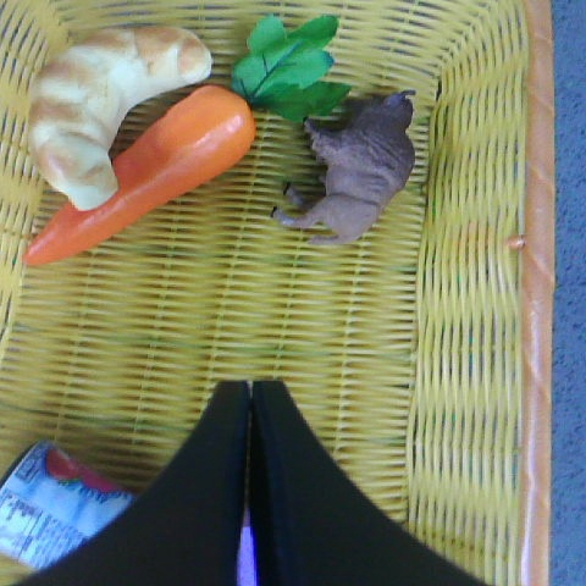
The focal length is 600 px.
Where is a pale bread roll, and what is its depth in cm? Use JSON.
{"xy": [84, 92], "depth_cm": 29.6}
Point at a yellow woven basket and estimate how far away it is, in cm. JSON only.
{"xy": [404, 336], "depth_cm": 32.0}
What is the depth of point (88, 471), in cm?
27.8
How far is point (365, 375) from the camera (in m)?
0.316
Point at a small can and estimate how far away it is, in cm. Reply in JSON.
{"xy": [51, 503], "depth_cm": 25.8}
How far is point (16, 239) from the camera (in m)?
0.320
